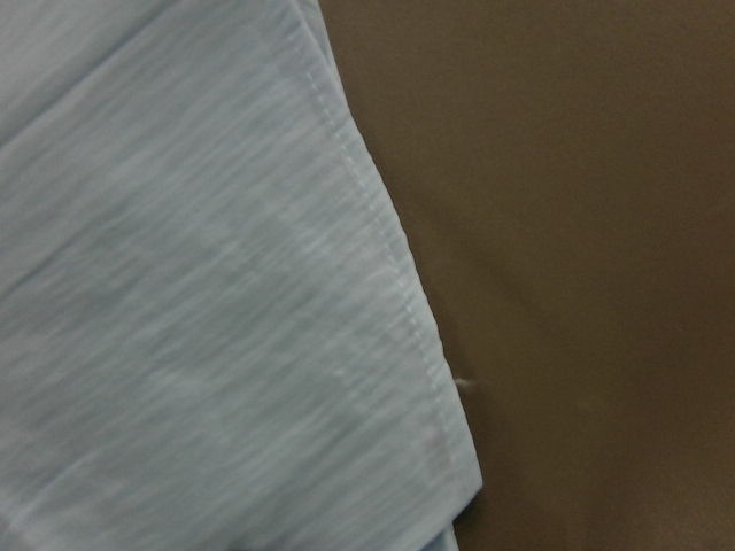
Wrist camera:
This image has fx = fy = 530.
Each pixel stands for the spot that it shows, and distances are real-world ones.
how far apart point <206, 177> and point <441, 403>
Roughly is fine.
9 centimetres.
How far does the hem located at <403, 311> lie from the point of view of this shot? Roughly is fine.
14 centimetres.
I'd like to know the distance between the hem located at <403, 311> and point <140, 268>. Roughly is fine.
7 centimetres.
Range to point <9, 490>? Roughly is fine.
14 centimetres.
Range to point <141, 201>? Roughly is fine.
14 centimetres.
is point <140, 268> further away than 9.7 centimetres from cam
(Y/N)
Y.
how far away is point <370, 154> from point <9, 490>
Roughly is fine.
13 centimetres.
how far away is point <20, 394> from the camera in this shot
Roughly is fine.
14 centimetres.
